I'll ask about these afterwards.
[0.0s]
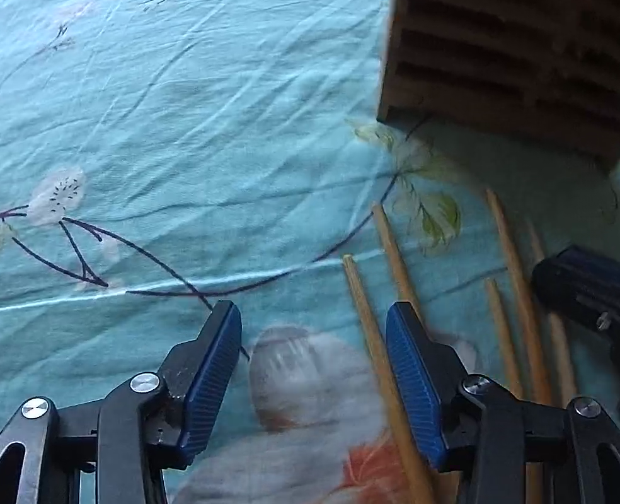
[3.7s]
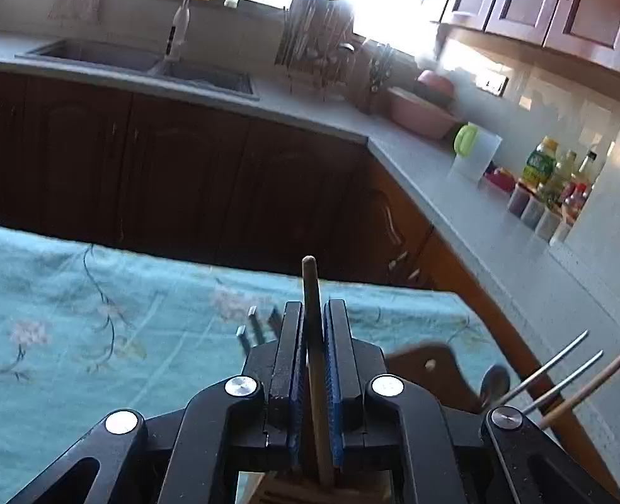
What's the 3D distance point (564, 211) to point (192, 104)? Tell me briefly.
~103.7 centimeters

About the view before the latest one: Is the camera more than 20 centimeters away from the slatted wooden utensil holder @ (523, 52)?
no

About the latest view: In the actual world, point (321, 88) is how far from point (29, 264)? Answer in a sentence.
The distance is about 129.2 centimeters.

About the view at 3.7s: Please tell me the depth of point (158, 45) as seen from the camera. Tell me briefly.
Approximately 128.6 centimeters.

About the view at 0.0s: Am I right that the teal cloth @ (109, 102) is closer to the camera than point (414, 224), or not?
no

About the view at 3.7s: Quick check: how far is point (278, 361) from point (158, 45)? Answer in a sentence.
My estimate is 156.3 centimeters.

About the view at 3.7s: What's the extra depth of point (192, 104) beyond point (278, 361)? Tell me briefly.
88.9 centimeters farther.

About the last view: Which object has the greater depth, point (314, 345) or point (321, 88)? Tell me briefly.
Point (321, 88).

